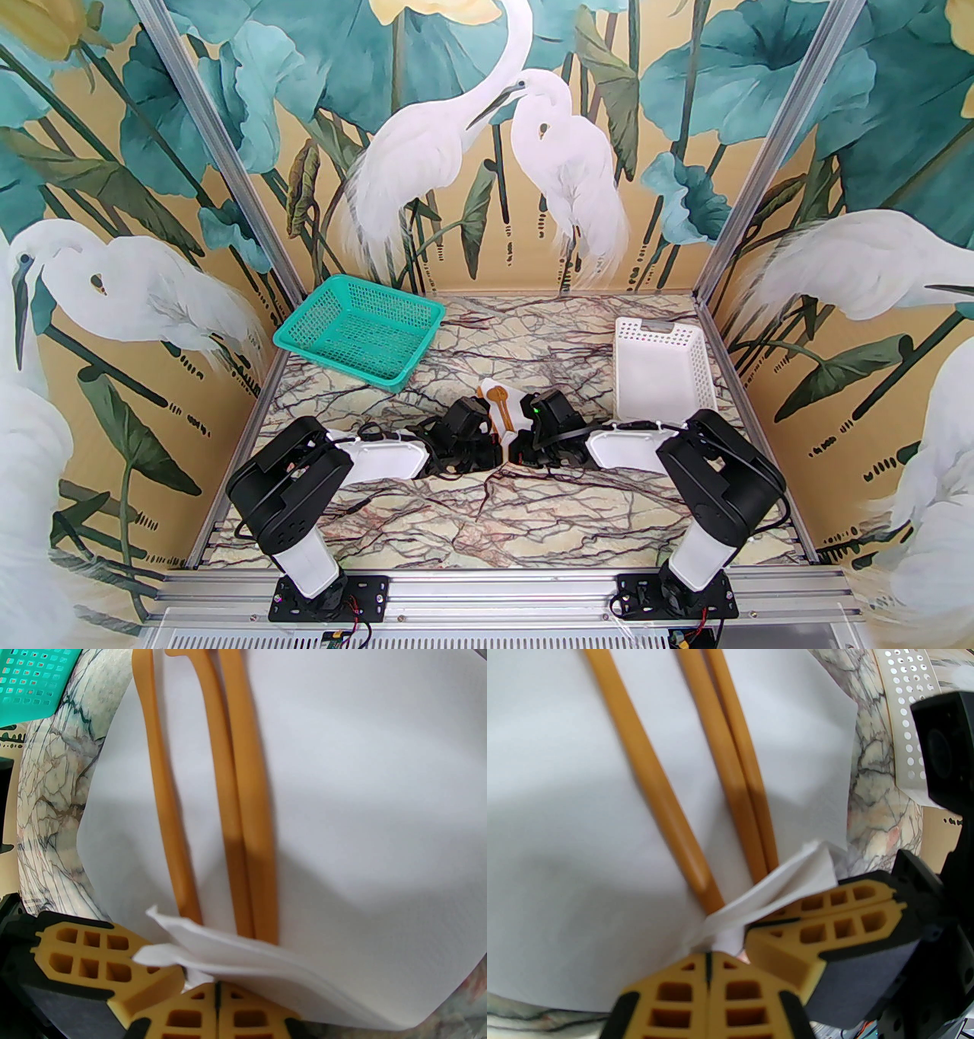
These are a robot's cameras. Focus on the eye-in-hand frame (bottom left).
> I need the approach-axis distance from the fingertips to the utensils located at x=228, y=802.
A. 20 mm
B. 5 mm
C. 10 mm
A. 20 mm
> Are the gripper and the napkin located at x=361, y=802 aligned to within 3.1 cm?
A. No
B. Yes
A. No
